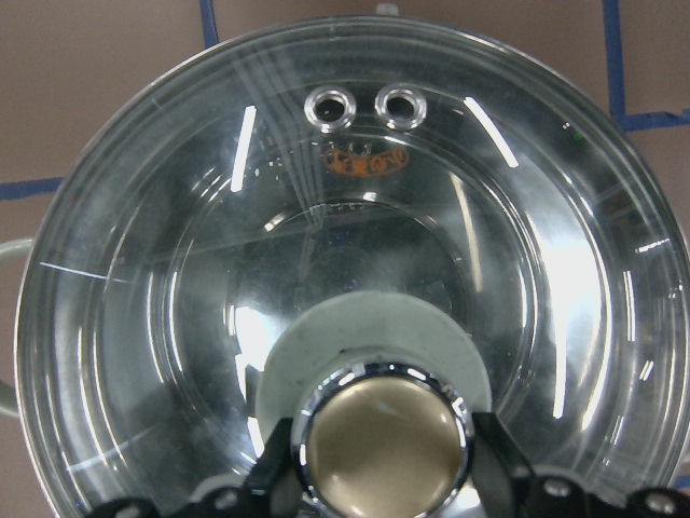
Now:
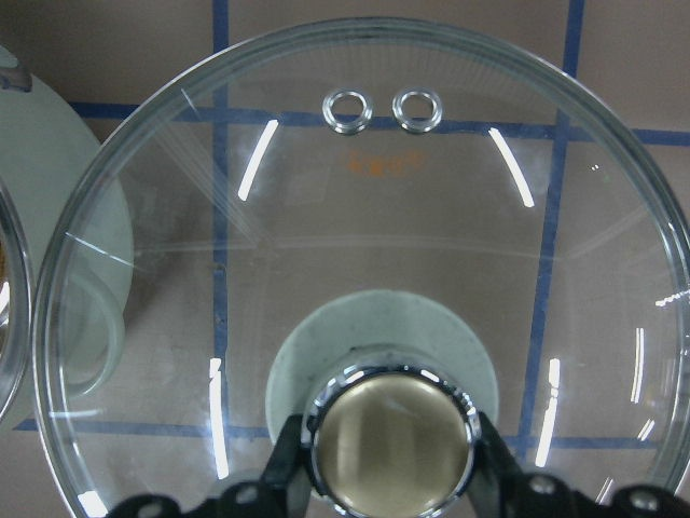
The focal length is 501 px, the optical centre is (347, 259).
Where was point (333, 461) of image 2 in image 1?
moved
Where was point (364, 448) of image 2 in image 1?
moved
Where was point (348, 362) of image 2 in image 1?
moved
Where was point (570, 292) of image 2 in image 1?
out of view
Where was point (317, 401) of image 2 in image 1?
moved
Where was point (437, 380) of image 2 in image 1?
moved
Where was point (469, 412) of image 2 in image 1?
moved
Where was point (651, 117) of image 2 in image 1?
out of view
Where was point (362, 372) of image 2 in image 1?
moved
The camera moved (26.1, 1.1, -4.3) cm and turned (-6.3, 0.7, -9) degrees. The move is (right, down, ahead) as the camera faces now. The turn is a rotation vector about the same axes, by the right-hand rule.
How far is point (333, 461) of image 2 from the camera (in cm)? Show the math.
Match in image 1: it moved, so can't triangulate
Depth: about 12.8 cm
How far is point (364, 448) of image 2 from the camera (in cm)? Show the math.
Match in image 1: it moved, so can't triangulate
Depth: about 12.7 cm
